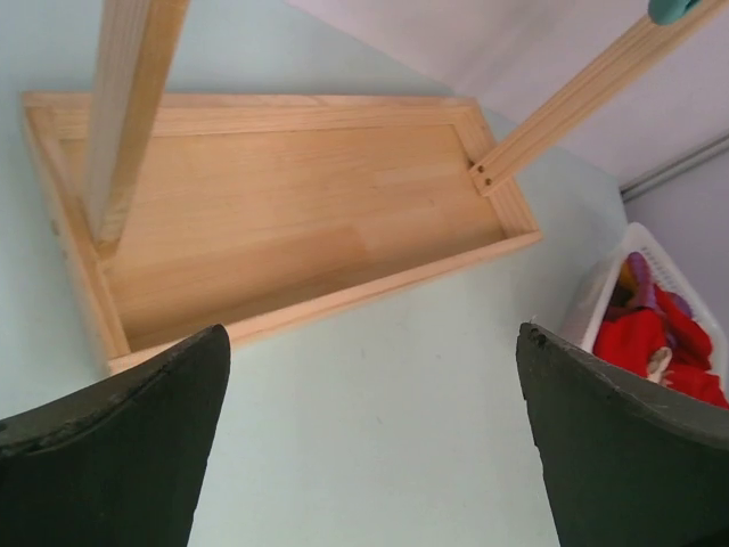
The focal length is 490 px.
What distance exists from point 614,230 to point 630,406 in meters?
0.951

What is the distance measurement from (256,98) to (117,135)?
0.265 meters

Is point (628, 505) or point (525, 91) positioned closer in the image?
point (628, 505)

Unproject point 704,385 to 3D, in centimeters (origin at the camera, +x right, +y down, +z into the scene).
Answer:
(42.8, 14.1, 59.8)

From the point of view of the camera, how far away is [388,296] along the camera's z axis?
0.560 m

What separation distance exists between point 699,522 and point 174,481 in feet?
0.328

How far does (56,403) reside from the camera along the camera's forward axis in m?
0.090

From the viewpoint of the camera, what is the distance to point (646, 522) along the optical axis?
0.251 feet

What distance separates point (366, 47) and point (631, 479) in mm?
729

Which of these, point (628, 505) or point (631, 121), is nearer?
point (628, 505)

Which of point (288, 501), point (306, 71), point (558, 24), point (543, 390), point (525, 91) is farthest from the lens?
point (525, 91)

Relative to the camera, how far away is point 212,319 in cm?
44.0

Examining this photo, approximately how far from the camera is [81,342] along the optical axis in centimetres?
38.4

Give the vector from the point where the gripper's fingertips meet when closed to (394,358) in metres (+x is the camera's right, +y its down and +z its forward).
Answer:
(0.031, 0.075, 0.390)

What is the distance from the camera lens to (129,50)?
223 mm

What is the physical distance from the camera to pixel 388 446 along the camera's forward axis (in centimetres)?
49.6

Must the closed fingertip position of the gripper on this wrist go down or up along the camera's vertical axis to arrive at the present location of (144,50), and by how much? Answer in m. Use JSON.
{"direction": "up", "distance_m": 0.116}

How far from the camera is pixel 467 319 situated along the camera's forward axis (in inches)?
24.47

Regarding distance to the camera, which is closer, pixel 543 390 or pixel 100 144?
pixel 543 390

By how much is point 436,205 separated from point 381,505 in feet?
1.238

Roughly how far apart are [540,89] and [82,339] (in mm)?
744

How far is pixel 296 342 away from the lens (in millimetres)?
483

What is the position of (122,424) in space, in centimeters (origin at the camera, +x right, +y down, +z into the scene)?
(-4.3, 2.7, 8.8)

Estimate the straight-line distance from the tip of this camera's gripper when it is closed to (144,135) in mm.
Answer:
194

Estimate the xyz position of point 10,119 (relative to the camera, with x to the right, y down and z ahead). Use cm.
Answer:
(-29.6, -13.0, 41.5)

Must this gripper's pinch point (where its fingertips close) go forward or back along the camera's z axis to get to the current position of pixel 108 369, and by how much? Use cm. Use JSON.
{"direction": "forward", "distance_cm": 19.8}

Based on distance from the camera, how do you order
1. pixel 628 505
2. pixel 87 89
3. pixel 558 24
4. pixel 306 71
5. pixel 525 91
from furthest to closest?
pixel 525 91 > pixel 558 24 > pixel 306 71 > pixel 87 89 > pixel 628 505
